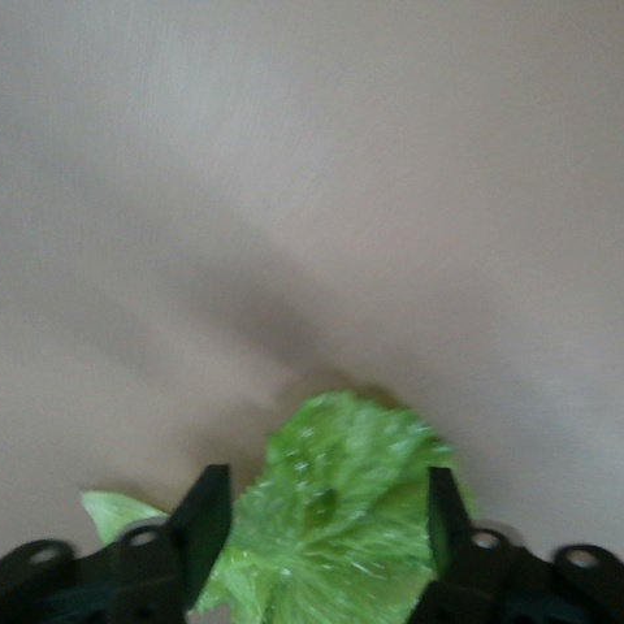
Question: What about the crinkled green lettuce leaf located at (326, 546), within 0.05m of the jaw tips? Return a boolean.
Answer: false

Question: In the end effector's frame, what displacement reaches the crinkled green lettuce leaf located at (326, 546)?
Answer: 0.004m left, 0.042m down, 0.051m forward

